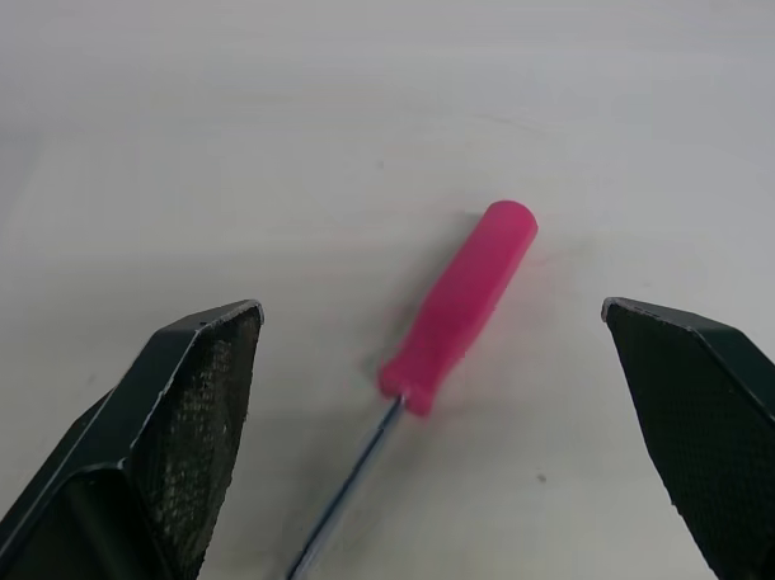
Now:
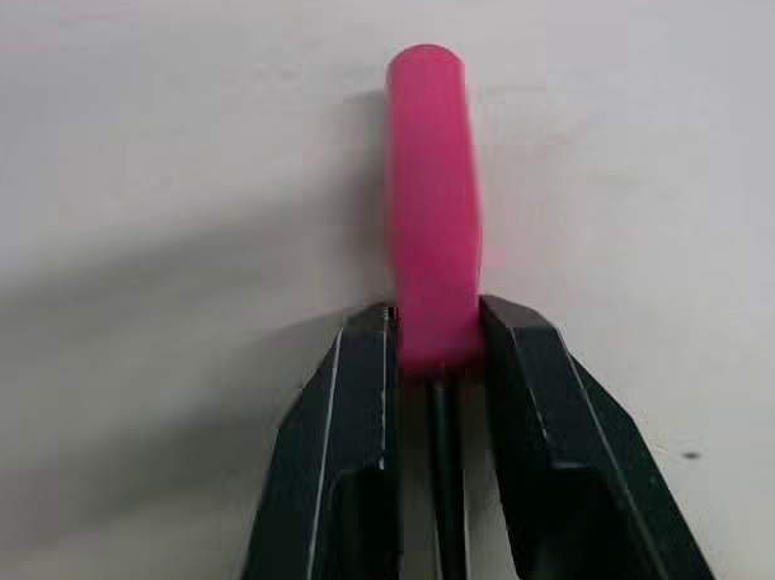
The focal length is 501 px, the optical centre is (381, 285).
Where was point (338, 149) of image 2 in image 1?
[405, 230]
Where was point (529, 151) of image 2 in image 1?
[529, 264]
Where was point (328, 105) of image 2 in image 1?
[409, 198]
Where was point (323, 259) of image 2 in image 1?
[370, 297]
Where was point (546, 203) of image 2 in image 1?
[525, 302]
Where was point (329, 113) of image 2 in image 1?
[408, 204]
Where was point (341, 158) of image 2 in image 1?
[404, 236]
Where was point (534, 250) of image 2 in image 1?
[502, 329]
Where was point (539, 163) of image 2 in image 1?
[532, 274]
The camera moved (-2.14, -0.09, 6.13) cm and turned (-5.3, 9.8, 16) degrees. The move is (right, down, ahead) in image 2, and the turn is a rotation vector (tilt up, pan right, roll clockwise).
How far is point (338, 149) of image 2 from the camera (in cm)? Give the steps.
Same point in image 1: (405, 230)
Lens distortion: small
Corrected for the turn = (405, 230) rotated by (5.3, -9.8, -16) degrees = (297, 190)
Disparity in x = 297 − 338 = -41 px
Pixels from centre = 297 − 381 = -84 px
Depth = (focal length × move right − pixels from centre × move ahead) / disparity = (501 × (-2.14) − (-84) × 6.13) / (-41) = (-1072.14 − (-514.92)) / (-41) = -557.22 / (-41) = 13.6 cm
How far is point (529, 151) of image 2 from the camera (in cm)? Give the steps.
Same point in image 1: (529, 264)
Lens distortion: small
Corrected for the turn = (529, 264) rotated by (5.3, -9.8, -16) degrees = (424, 192)
Disparity in x = 424 − 529 = -105 px
Pixels from centre = 424 − 381 = 43 px
Depth = (focal length × move right − pixels from centre × move ahead) / disparity = (501 × (-2.14) − 43 × 6.13) / (-105) = (-1072.14 − 263.59) / (-105) = -1335.73 / (-105) = 12.7 cm
